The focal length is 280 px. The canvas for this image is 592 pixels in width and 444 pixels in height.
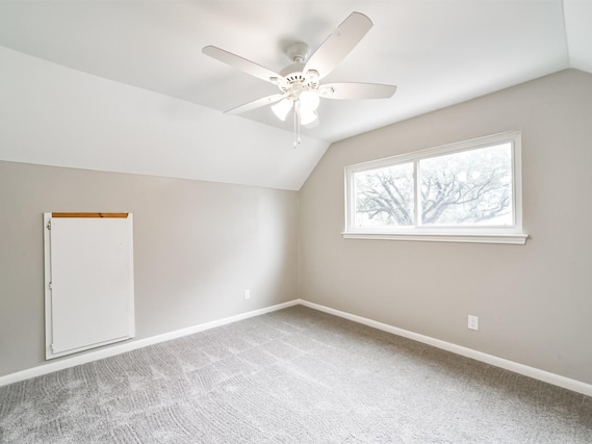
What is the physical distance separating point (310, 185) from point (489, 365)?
2859 mm

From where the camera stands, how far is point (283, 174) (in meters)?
3.90

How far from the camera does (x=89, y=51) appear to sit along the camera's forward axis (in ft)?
5.56

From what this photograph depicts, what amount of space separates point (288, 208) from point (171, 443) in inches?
122

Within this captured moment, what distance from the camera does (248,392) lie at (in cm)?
206

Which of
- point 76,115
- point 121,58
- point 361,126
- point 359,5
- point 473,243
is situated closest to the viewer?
point 359,5

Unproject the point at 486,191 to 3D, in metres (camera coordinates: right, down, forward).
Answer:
(1.70, -0.27, 2.58)

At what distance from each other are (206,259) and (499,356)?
3.02 m

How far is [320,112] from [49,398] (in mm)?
3218

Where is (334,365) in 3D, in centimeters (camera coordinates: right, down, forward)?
(33, 126, 247)

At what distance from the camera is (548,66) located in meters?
2.07

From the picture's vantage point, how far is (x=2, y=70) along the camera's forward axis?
1726 millimetres

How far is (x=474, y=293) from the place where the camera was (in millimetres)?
2605

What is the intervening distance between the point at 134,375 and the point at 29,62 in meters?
2.41

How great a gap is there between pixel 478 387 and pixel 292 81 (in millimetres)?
2534

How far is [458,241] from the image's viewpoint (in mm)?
2693

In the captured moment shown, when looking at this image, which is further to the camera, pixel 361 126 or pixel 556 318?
pixel 361 126

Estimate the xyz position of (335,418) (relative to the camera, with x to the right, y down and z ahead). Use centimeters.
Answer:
(25, 126, 180)

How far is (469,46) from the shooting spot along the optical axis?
1790 mm

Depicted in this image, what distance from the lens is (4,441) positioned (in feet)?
5.07

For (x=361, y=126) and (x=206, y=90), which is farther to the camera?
(x=361, y=126)

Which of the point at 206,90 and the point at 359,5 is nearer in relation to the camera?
the point at 359,5

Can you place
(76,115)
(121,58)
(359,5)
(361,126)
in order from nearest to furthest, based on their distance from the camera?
(359,5) → (121,58) → (76,115) → (361,126)
